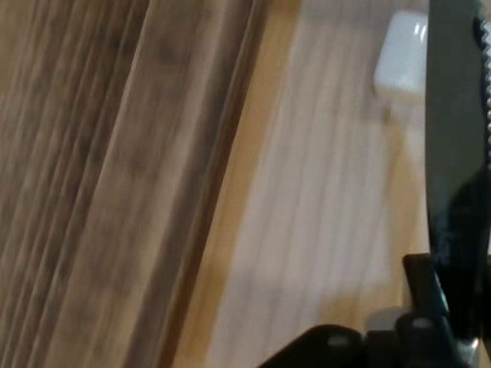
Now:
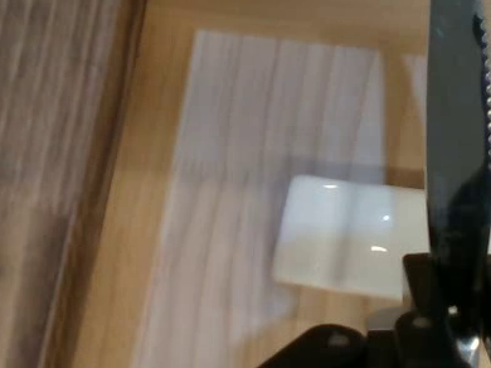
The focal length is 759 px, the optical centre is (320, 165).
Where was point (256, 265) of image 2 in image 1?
[360, 81]
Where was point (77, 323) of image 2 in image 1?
[255, 57]
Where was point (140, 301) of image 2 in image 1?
[270, 105]
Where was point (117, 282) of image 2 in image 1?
[253, 91]
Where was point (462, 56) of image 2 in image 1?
moved
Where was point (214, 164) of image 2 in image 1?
[333, 7]
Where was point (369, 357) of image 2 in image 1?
on the gripper
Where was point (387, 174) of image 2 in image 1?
hidden
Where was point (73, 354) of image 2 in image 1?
[250, 80]
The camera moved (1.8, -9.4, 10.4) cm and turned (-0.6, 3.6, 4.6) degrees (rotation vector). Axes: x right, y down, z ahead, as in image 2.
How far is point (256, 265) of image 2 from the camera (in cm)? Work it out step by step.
In image 1: (360, 81)
Lens distortion: small
Corrected for the turn = (360, 81) rotated by (0.6, -3.6, -4.6) degrees = (305, 72)
Disparity in y = 72 - 265 = -193 px
Pixels from centre = 72 - 165 = -93 px
Depth = (focal length * move down - pixels from centre * move ahead) / disparity = (759 * (-9.4) - (-93) * 10.4) / (-193) = (-7134.6 - (-967.2)) / (-193) = -6167.4 / (-193) = 32.0 cm
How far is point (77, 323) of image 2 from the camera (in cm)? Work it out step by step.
In image 1: (255, 57)
Lens distortion: small
Corrected for the turn = (255, 57) rotated by (0.6, -3.6, -4.6) degrees = (198, 56)
Disparity in y = 56 - 323 = -267 px
Pixels from centre = 56 - 165 = -109 px
Depth = (focal length * move down - pixels from centre * move ahead) / disparity = (759 * (-9.4) - (-109) * 10.4) / (-267) = (-7134.6 - (-1133.6)) / (-267) = -6001 / (-267) = 22.5 cm
